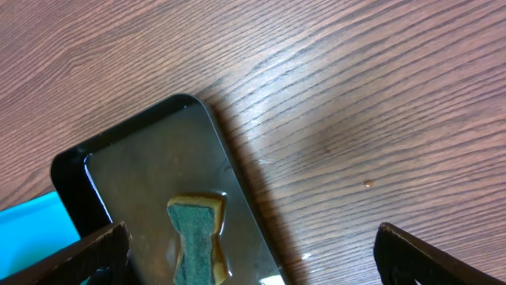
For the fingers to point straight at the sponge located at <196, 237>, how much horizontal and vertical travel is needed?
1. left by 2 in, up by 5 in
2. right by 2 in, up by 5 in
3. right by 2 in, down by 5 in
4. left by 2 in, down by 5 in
4

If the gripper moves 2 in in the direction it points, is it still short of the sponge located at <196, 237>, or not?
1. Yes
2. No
1

